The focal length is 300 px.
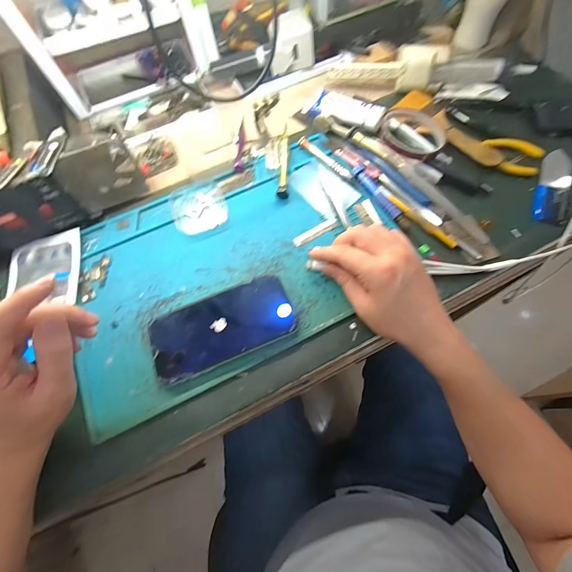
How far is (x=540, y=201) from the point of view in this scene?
354mm

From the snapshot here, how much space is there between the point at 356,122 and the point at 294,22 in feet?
0.525

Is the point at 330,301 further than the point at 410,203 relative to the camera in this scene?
No

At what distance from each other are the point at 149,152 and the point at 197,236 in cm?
15.4

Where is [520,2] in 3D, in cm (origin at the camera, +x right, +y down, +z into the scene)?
(33.2, -40.2, 42.6)

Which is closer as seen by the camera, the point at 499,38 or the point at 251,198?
the point at 251,198

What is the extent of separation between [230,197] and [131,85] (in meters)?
0.320

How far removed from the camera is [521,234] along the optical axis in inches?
13.27

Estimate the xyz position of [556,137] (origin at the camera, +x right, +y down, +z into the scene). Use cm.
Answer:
(35.1, -19.3, 39.0)

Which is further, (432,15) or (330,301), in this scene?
(432,15)

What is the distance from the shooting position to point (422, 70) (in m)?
0.413

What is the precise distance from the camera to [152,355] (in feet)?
0.978

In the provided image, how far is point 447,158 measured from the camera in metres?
0.381

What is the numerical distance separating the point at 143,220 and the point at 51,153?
107mm

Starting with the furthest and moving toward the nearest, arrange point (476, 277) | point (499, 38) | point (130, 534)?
point (130, 534)
point (499, 38)
point (476, 277)

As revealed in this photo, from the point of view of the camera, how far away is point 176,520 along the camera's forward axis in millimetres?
879

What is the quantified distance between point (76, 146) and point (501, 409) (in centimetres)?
48.5

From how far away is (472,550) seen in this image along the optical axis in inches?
13.78

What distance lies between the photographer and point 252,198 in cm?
37.4

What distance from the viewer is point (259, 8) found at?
1.652 ft

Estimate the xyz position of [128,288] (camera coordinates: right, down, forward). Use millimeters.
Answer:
(-179, 3, 341)

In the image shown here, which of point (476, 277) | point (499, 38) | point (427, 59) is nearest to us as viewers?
point (476, 277)

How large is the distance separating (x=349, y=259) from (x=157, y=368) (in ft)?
0.698
